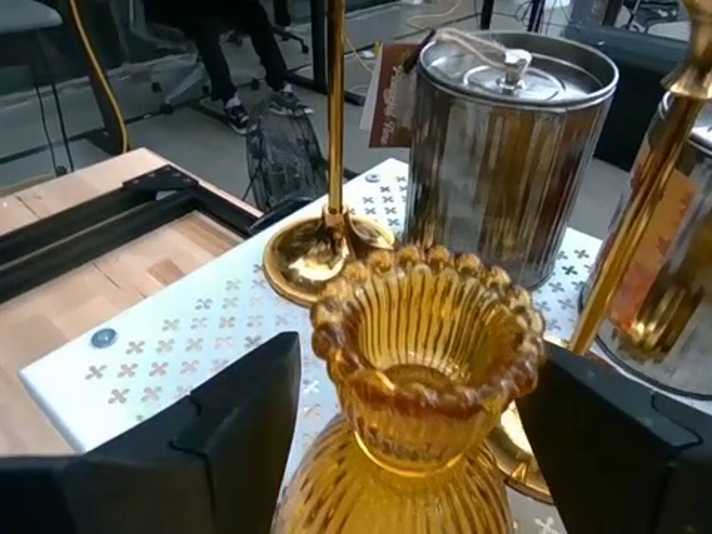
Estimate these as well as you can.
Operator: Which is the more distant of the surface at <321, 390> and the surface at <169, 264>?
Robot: surface at <169, 264>
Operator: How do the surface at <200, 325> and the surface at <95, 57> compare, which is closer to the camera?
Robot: surface at <200, 325>
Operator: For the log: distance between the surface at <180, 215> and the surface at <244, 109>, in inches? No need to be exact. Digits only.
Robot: 92
